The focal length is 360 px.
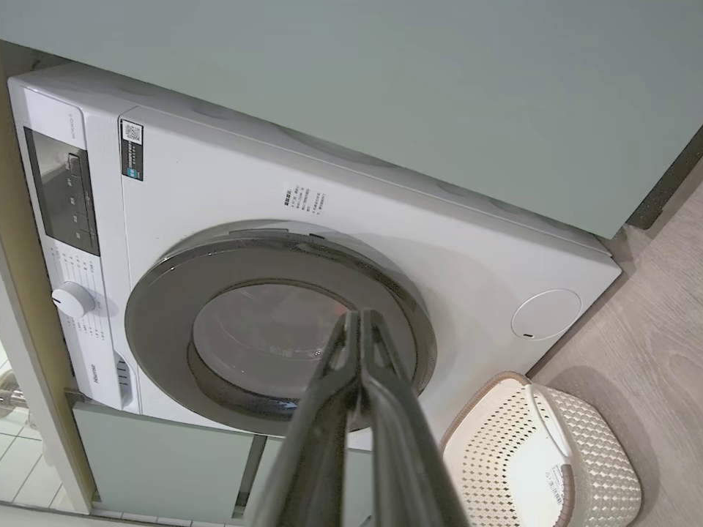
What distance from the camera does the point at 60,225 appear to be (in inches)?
19.01

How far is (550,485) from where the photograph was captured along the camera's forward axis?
1.852 ft

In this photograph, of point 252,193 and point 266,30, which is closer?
point 266,30

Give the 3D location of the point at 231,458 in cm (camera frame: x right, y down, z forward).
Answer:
(-27.3, 44.8, 81.2)

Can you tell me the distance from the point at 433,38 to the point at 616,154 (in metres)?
0.27

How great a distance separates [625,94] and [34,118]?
0.67 metres

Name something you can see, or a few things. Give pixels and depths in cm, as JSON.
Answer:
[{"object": "door", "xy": [160, 321], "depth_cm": 53.3}, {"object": "basket", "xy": [592, 432], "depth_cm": 45.5}, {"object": "control panel", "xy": [64, 194], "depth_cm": 45.5}, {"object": "dial", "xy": [73, 298], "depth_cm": 53.1}]

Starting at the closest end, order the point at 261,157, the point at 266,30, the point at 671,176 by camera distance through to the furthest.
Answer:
the point at 266,30 → the point at 261,157 → the point at 671,176

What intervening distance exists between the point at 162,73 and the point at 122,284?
1.035 feet

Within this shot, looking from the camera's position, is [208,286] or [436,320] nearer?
[208,286]

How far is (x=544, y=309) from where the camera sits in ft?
1.83

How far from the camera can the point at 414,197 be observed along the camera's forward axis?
0.45m

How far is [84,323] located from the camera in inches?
23.08

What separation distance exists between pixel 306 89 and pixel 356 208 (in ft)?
0.47

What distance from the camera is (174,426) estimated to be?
2.395 ft

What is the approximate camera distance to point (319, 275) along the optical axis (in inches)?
18.66

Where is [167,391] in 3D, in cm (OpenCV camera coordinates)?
(-31.6, 22.1, 61.2)

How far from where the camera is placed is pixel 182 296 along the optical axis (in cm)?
50.5
